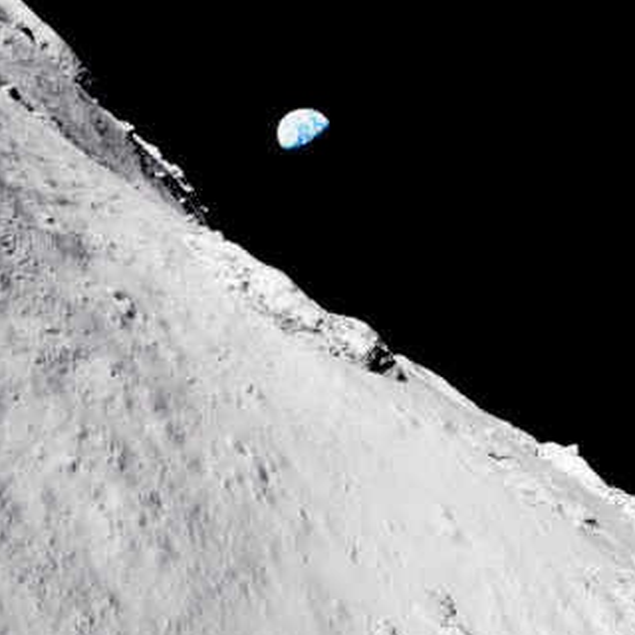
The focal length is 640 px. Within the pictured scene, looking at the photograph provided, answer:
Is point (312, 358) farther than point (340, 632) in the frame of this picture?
Yes

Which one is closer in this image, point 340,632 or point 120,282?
point 340,632

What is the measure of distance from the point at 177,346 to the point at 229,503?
797 cm

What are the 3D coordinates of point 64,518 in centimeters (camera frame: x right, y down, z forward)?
(-449, 355, 1226)

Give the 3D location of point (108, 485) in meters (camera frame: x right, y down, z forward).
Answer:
(-4.30, 3.42, 14.06)

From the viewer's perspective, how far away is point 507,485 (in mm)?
30396

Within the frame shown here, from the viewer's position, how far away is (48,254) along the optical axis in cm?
2176

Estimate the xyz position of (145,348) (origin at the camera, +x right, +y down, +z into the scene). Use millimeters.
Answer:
(-5448, 895, 21152)

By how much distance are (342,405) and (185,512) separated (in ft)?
46.8

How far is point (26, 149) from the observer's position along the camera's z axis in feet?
109

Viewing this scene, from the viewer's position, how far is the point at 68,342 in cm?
1783

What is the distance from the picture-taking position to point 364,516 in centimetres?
2090

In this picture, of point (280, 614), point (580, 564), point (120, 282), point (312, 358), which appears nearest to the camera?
point (280, 614)

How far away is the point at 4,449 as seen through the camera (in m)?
12.6

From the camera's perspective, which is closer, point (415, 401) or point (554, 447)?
point (415, 401)

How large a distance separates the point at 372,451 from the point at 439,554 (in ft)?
17.4

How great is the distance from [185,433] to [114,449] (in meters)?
3.11

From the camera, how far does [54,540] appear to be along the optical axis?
11.6m

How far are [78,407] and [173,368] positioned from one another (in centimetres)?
584

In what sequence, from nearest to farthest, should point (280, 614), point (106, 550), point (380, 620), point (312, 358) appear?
point (106, 550) < point (280, 614) < point (380, 620) < point (312, 358)

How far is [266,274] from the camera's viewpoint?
3463 cm

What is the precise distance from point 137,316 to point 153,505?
9.81m

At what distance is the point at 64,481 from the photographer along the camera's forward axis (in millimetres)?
13115
